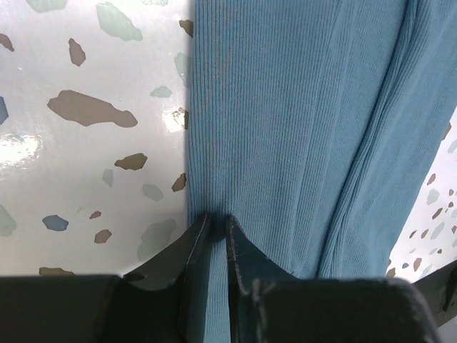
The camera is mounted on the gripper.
does the gripper need to shift left to line up with the ribbed cloth seen at x=300, y=107
Return JSON. Answer: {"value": false}
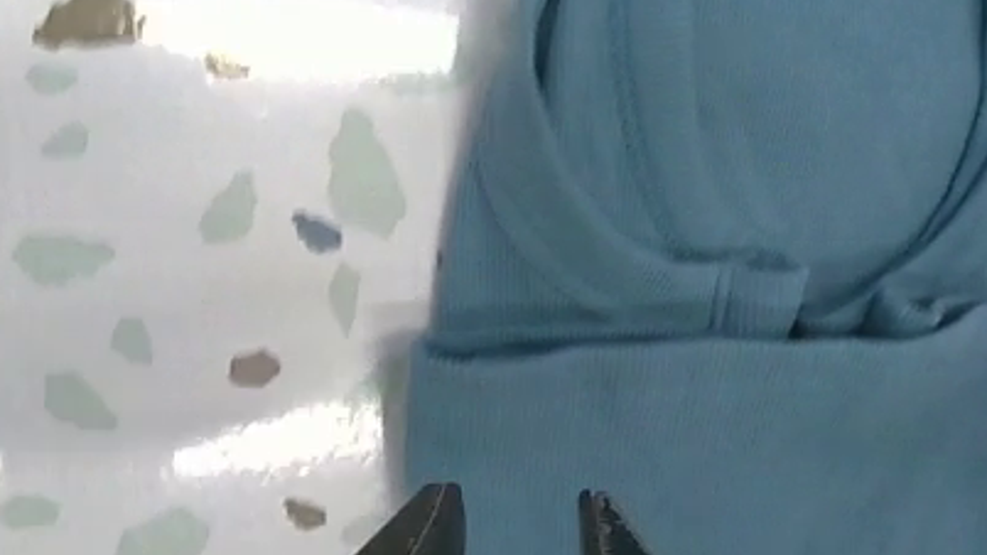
does the gripper need to shift left to line up with the folded cloth seen at x=801, y=119
Return JSON. Answer: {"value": false}
